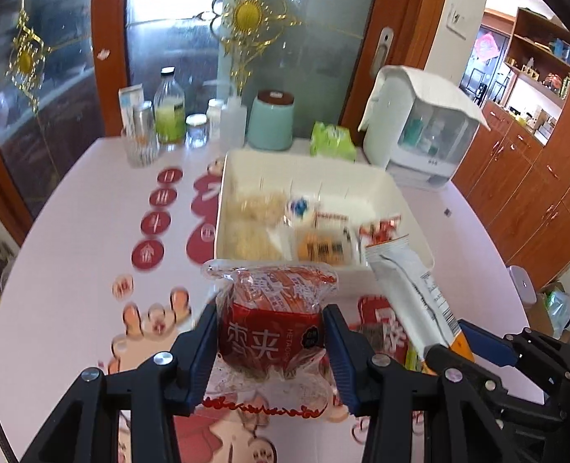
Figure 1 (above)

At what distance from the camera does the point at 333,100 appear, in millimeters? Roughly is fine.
About 642 millimetres

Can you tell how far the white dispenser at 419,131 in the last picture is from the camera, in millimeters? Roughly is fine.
About 517 millimetres

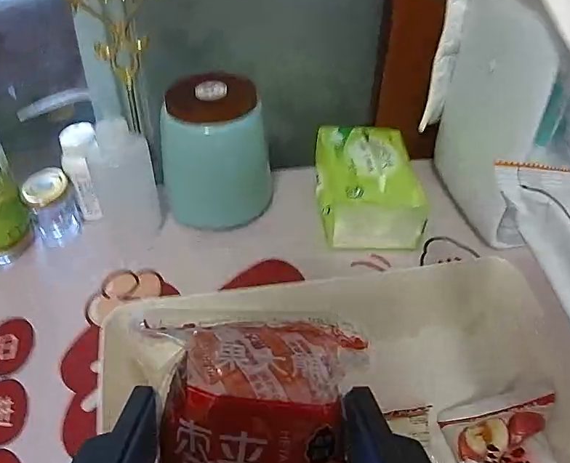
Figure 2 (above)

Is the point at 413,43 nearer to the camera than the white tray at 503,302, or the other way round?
The white tray at 503,302

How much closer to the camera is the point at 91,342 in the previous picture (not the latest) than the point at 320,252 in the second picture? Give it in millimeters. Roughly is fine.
199 millimetres

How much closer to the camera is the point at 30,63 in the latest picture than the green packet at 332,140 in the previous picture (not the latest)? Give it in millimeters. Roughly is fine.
164 millimetres

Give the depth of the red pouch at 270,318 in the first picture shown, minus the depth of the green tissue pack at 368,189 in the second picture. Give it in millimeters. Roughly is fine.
-317 millimetres

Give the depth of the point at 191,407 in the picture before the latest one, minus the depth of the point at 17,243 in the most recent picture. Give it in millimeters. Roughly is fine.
-355 millimetres

